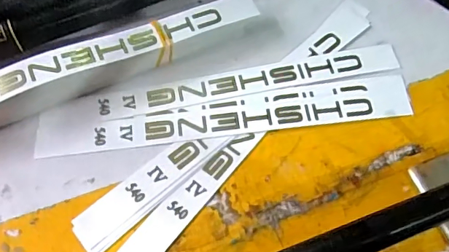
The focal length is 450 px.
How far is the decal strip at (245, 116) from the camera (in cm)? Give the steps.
Endpoints: (36, 138), (408, 94)
Real size ≈ 22.8 cm
Apparent size = √((408 - 36)² + (138 - 94)²) = 375 px
Distance from the camera = focal length × real size / apparent size = 450 × 22.8 / 375 = 27.4 cm
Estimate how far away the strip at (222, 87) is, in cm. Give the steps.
Endpoints: (83, 110), (394, 54)
Real size ≈ 20.0 cm
Apparent size = √((394 - 83)² + (110 - 54)²) = 316 px
Distance from the camera = focal length × real size / apparent size = 450 × 20.0 / 316 = 28.5 cm
